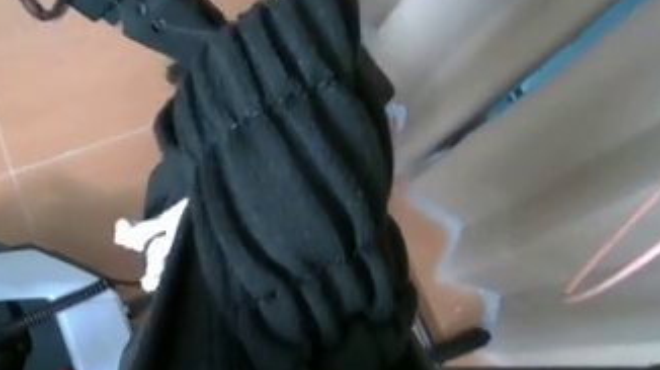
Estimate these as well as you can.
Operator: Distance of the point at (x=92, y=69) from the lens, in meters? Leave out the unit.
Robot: 1.381
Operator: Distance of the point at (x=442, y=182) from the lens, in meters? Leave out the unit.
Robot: 1.316
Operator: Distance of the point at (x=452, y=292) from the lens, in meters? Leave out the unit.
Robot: 1.442
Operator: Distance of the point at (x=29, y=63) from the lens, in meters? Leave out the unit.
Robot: 1.348
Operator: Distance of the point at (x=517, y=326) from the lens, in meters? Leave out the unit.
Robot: 1.305
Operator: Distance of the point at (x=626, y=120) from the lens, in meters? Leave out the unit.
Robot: 0.903
